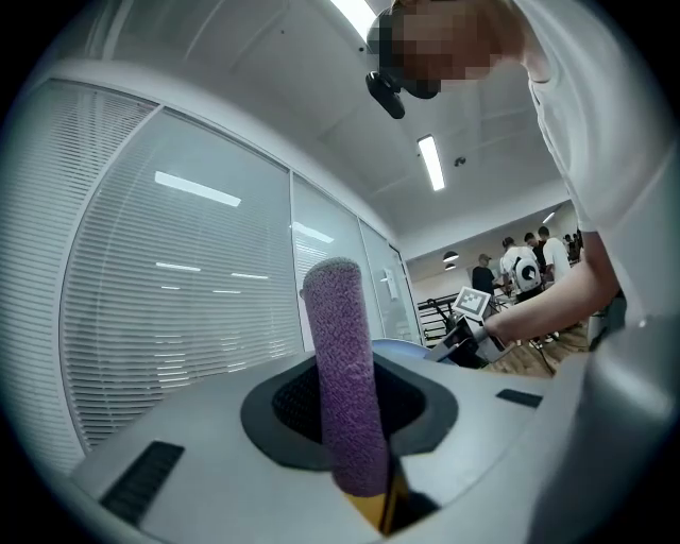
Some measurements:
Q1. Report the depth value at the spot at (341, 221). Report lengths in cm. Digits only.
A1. 171.6

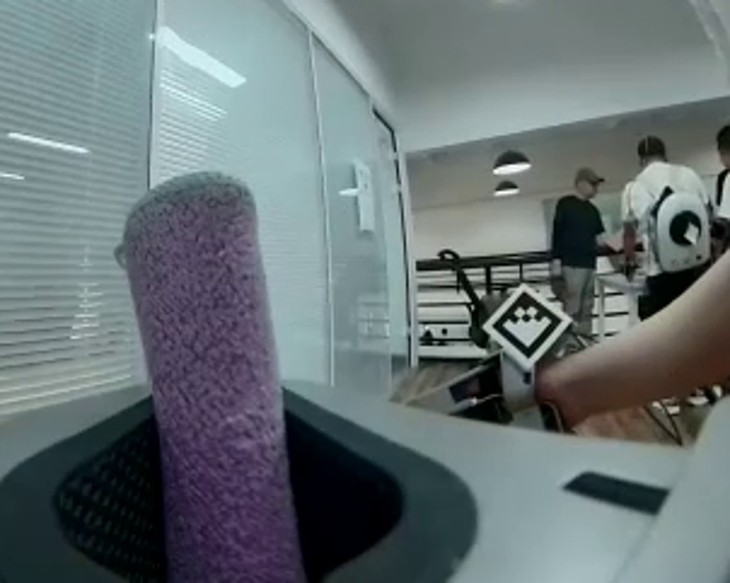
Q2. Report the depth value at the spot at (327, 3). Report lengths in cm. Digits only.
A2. 206.9

